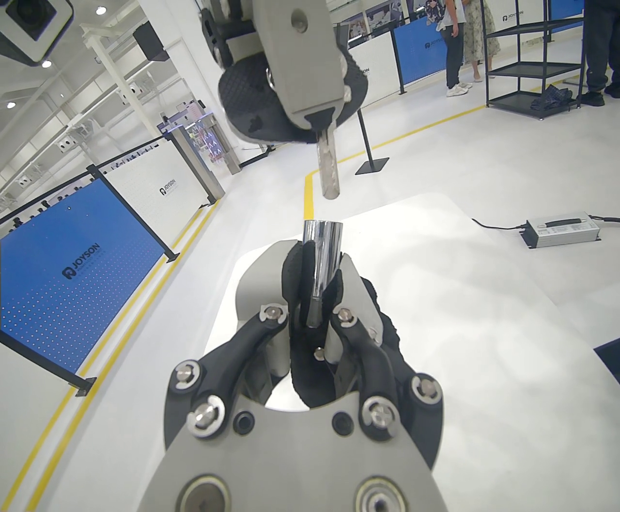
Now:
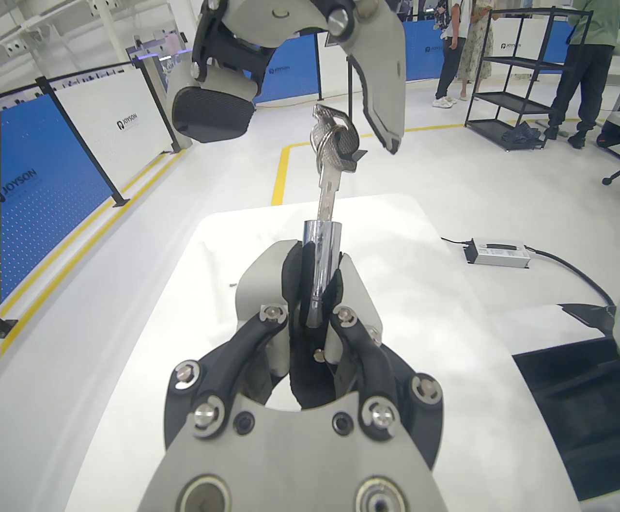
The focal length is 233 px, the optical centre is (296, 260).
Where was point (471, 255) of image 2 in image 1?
[530, 239]
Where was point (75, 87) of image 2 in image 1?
[121, 167]
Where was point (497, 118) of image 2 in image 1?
[520, 89]
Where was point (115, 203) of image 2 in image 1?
[168, 259]
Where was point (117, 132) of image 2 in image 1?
[161, 197]
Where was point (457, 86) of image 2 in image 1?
[467, 70]
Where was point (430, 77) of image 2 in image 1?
[438, 70]
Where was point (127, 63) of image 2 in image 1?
[160, 137]
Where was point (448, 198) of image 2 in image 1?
[488, 183]
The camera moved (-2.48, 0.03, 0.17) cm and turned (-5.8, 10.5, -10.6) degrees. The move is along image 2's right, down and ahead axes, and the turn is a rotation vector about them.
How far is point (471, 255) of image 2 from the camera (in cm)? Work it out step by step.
Match in image 1: (530, 239)
Lens distortion: too large to triangulate
Estimated depth ≈ 120.4 cm
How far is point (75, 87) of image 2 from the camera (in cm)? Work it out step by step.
Match in image 1: (121, 167)
Lens distortion: too large to triangulate
Estimated depth ≈ 187.2 cm
